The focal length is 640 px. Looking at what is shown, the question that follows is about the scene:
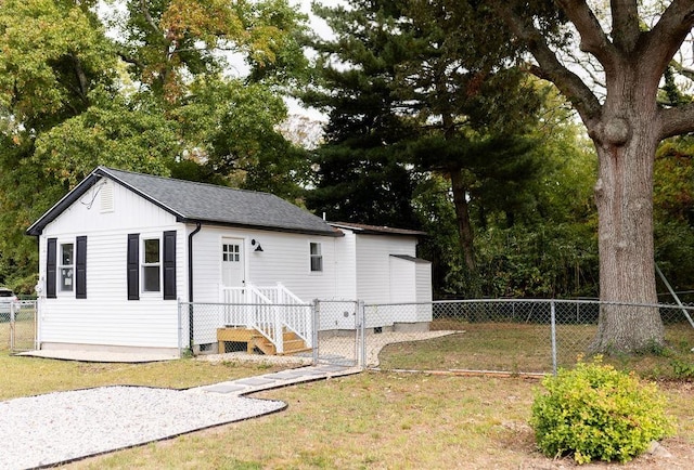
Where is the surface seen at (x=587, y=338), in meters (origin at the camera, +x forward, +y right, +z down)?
(14.98, 5.65, 2.44)

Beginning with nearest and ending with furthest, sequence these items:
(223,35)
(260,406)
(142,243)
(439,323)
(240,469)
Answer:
(240,469)
(260,406)
(142,243)
(439,323)
(223,35)

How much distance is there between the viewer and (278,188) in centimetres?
2602

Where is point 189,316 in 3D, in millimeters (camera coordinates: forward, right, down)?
(12992, -3221, 1671)

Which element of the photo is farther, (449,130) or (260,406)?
(449,130)

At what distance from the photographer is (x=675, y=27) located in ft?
34.9

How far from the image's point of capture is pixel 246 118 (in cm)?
2336

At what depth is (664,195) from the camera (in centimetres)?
1984

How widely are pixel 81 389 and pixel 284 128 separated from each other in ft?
117

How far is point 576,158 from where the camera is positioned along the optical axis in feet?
98.2

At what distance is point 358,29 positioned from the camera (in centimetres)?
2194

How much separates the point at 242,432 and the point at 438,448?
198cm

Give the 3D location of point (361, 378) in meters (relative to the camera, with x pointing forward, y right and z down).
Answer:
(9.77, 0.22, 2.21)

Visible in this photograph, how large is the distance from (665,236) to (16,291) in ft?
113

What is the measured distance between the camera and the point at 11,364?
1273cm

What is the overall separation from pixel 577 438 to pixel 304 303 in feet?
26.2

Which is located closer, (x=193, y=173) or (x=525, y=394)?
(x=525, y=394)

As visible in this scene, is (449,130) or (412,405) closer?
(412,405)

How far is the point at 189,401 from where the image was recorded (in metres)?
8.07

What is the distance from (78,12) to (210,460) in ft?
69.5

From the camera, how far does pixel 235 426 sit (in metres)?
6.65

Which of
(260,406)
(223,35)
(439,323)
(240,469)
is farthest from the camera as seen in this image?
(223,35)

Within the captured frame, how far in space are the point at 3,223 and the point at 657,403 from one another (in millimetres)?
26233
